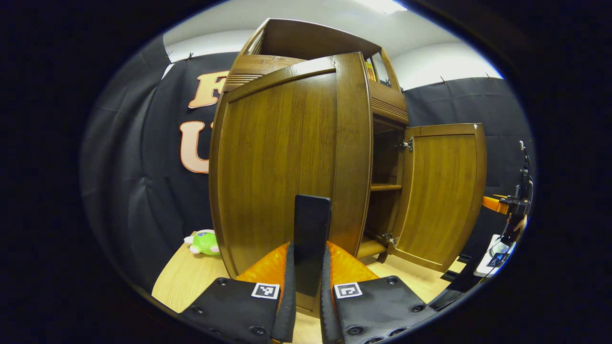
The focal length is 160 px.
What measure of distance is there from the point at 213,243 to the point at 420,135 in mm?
820

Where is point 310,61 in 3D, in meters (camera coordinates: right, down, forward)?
(0.007, -0.172, 0.153)

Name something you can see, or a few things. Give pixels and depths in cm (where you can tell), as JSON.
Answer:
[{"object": "inner shelf", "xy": [386, 188], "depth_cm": 42.2}, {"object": "green plush toy", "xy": [204, 241], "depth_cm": 42.8}, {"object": "shoe cabinet", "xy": [382, 105], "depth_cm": 37.2}, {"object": "bench", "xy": [184, 282]}]

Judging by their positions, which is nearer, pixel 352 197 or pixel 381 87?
pixel 352 197

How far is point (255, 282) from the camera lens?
6.7cm

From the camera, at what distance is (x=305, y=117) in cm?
16.7

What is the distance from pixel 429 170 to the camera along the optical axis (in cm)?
34.0

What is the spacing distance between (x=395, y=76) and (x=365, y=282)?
72.5 centimetres

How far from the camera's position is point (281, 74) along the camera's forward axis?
0.175 m

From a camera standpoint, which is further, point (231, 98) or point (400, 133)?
point (400, 133)

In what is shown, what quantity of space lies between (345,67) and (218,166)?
0.282 m

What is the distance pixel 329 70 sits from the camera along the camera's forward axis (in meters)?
0.144

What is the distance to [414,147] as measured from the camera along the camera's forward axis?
38.1 cm

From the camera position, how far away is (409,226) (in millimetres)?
396

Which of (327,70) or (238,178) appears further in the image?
(238,178)

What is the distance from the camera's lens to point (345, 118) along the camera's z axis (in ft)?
0.473

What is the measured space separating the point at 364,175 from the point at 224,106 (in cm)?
29.3

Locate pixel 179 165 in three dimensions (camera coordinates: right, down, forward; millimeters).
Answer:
(-651, -56, 592)
